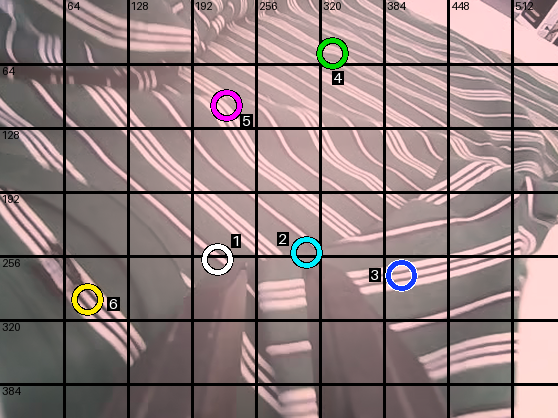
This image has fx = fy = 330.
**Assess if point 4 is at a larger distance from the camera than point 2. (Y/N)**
Y

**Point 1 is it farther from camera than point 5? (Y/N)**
N

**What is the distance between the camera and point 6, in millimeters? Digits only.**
114

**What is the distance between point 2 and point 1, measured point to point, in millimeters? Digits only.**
36

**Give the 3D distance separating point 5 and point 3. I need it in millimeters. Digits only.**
112

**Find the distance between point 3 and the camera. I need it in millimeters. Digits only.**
129

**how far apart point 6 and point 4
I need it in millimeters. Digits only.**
243

